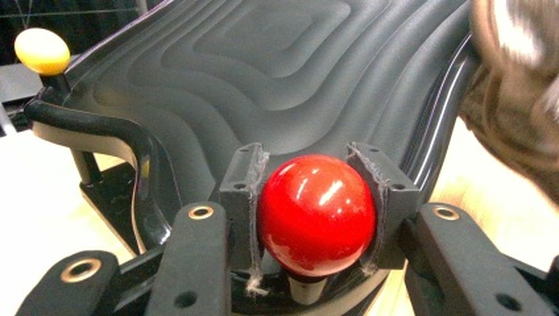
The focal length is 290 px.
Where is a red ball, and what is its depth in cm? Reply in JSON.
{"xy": [317, 216], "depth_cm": 7.5}
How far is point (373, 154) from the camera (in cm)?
9.7
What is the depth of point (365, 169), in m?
0.091
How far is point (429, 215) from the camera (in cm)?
7.0
